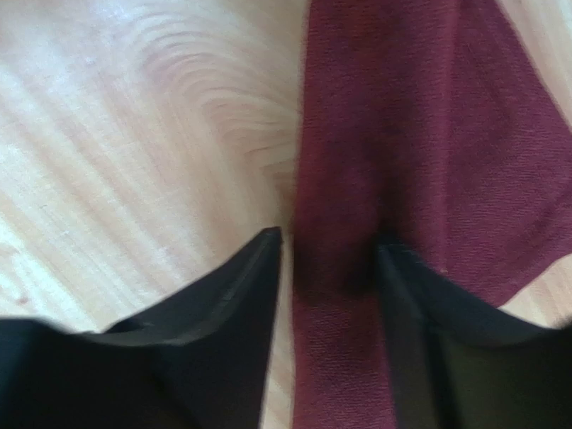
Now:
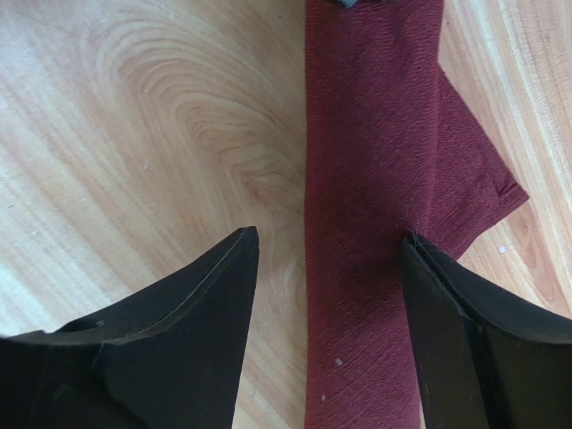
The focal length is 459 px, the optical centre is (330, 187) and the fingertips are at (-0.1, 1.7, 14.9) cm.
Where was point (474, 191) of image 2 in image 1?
[557, 209]
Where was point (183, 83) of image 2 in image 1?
[209, 79]
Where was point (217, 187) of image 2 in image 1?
[247, 189]
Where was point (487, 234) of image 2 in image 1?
[568, 257]
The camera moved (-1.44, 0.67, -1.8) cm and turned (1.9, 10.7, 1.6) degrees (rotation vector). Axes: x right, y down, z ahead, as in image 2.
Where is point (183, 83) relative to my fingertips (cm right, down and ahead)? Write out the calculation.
In image 1: (209, 79)
Lens distortion: small
Without the rotation = (209, 79) rotated by (-1.9, -10.7, -1.6) degrees = (110, 93)
Disparity in x = 110 - 183 = -73 px
Pixels from centre = 110 - 330 = -220 px
Depth = (focal length × move right - pixels from centre × move ahead) / disparity = (459 × (-1.44) - (-220) × (-1.8)) / (-73) = (-660.96 - 396) / (-73) = -1056.96 / (-73) = 14.5 cm
Right of the camera = (x - centre x) × depth / focal length = (183 - 330) × 14.5 / 459 = -4.6 cm
Down from the camera = (y - centre y) × depth / focal length = (83 - 187) × 14.5 / 459 = -3.3 cm
From the fingertips = (right, down, depth) - fingertips = (-4.6, -3.3, 14.5) - (-0.1, 1.7, 14.9) = (-4.5, -5.0, -0.4) cm
Is that point where the fingertips would close? no
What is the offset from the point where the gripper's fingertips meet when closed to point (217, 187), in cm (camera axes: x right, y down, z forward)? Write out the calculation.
In image 1: (247, 189)
Lens distortion: small
Without the rotation = (247, 189) rotated by (-1.9, -10.7, -1.6) degrees = (154, 208)
Disparity in x = 154 - 217 = -63 px
Pixels from centre = 154 - 330 = -176 px
Depth = (focal length × move right - pixels from centre × move ahead) / disparity = (459 × (-1.44) - (-176) × (-1.8)) / (-63) = (-660.96 - 316.8) / (-63) = -977.76 / (-63) = 15.5 cm
Right of the camera = (x - centre x) × depth / focal length = (217 - 330) × 15.5 / 459 = -3.8 cm
Down from the camera = (y - centre y) × depth / focal length = (187 - 187) × 15.5 / 459 = 0.0 cm
From the fingertips = (right, down, depth) - fingertips = (-3.8, 0.0, 15.5) - (-0.1, 1.7, 14.9) = (-3.7, -1.7, 0.6) cm
Is that point where the fingertips would close? no
